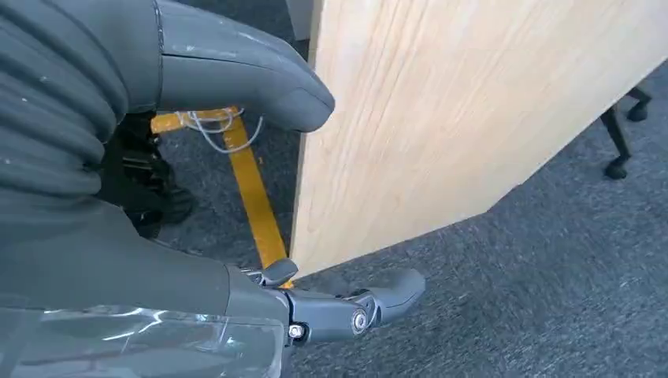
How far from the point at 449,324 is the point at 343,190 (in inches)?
19.71

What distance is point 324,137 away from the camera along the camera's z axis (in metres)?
0.343

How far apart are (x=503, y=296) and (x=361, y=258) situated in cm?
36.0

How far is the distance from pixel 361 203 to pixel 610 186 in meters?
1.010

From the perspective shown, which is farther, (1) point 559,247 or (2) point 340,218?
(1) point 559,247

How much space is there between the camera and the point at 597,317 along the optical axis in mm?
846

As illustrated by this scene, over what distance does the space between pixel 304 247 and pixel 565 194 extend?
2.882ft

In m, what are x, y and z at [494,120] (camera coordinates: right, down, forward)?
(0.217, -0.096, 0.461)

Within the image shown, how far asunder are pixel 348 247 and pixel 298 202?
11.68 inches

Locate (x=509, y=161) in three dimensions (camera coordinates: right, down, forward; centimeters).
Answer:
(32.4, -5.6, 62.9)

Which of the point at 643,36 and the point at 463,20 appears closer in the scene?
the point at 463,20

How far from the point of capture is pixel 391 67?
29.2 cm

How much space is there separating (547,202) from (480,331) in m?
0.474

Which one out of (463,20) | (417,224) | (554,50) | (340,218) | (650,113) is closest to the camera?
(463,20)

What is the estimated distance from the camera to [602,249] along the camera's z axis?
0.956m

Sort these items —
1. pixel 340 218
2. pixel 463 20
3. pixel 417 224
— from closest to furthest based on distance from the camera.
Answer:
pixel 463 20 → pixel 340 218 → pixel 417 224

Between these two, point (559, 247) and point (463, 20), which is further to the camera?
point (559, 247)

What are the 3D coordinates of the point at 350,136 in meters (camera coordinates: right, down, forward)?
(0.017, -0.058, 0.360)

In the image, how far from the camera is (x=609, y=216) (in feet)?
3.355

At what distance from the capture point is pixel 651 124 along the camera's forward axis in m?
1.293

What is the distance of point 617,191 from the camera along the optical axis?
1.079 metres

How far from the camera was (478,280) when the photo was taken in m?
0.835

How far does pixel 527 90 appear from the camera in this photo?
1.381 feet
